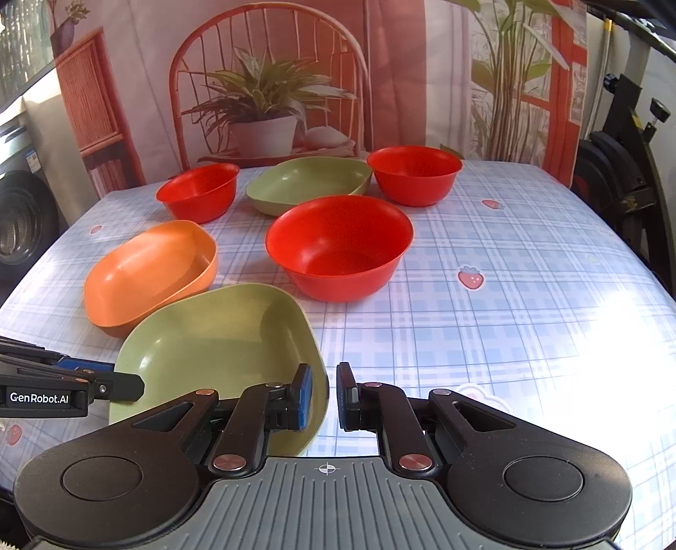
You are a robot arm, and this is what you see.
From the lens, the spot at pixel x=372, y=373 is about 21 centimeters away.
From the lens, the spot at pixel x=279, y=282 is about 29 centimeters away.
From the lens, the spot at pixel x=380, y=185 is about 36 centimeters away.
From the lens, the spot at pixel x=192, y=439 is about 6 centimeters away.
